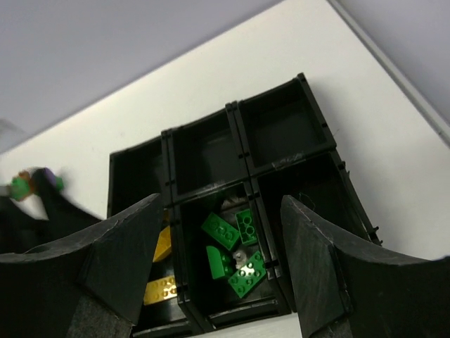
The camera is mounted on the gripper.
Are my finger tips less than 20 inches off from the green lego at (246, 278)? yes
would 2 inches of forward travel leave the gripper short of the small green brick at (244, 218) yes
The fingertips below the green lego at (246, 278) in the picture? no
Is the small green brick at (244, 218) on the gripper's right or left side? right
